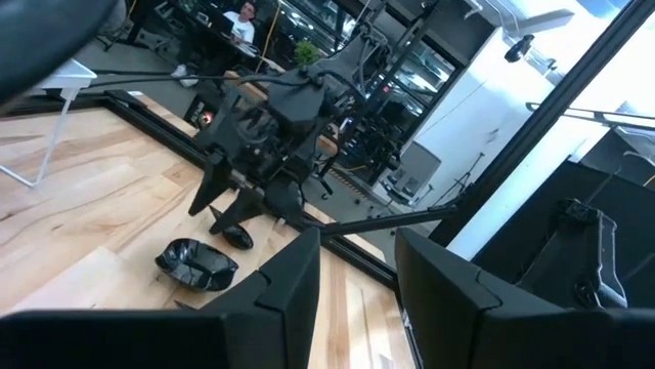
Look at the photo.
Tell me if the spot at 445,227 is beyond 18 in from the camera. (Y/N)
Y
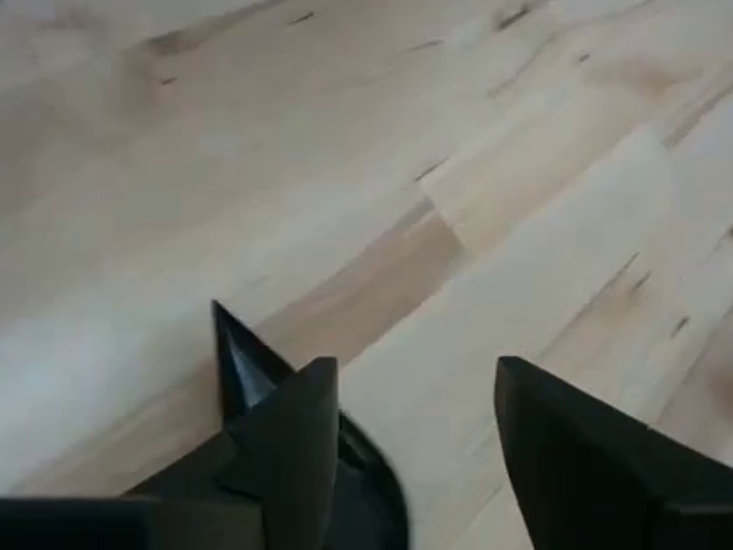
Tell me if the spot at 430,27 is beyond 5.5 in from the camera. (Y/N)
Y
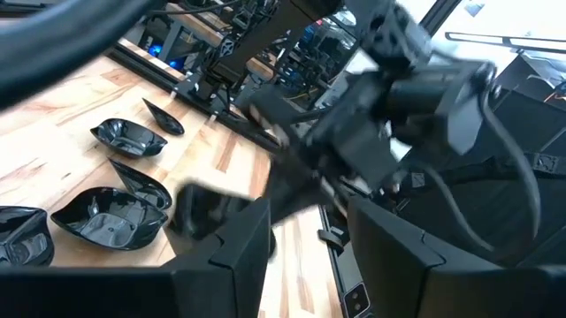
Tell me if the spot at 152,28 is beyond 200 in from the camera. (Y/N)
N
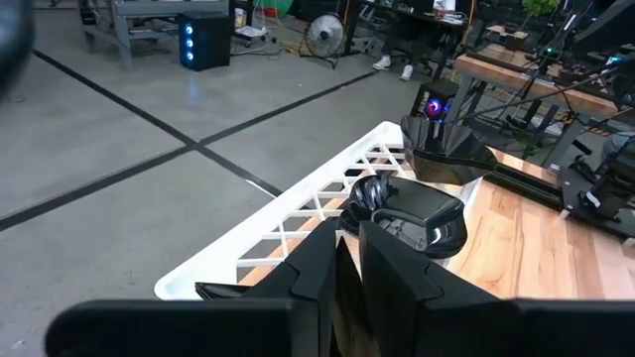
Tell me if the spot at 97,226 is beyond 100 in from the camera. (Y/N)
N
